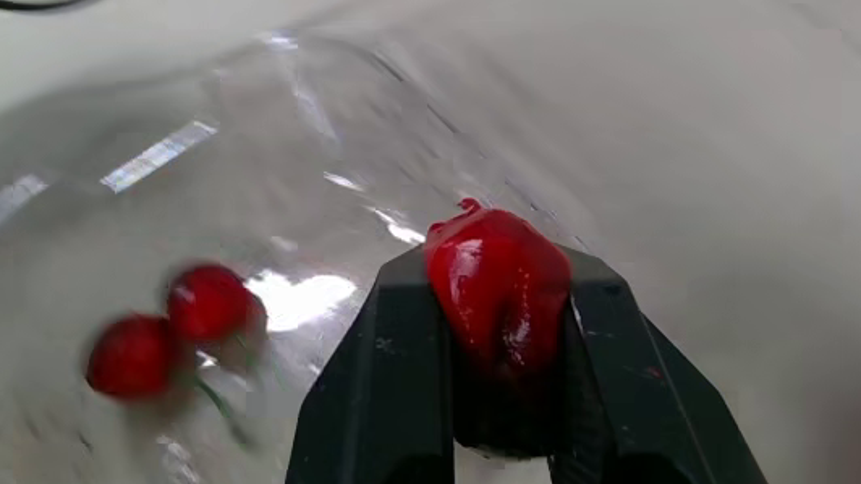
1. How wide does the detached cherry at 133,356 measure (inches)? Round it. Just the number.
1
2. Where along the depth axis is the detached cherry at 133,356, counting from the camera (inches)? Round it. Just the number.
9
